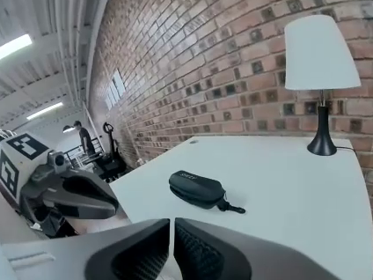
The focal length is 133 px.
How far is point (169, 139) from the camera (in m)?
1.156
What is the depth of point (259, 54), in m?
0.374
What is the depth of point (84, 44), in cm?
181.3
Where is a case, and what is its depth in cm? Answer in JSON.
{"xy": [197, 188], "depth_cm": 28.1}
